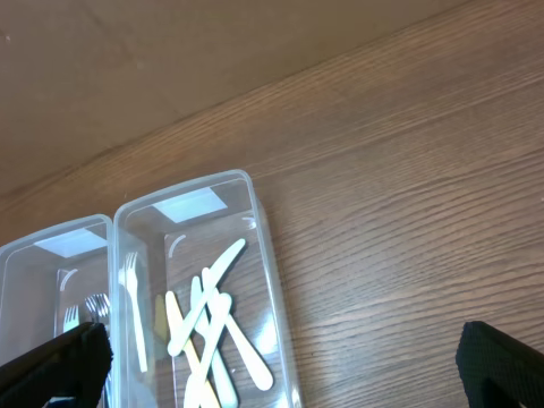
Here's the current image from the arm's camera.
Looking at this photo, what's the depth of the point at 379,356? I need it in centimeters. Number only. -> 41
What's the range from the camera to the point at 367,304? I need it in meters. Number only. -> 0.44
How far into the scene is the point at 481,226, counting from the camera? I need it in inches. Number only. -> 17
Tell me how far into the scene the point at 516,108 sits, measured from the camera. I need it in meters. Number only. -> 0.47
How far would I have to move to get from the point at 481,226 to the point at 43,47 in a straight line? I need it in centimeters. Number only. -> 57
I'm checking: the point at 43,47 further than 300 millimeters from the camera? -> yes
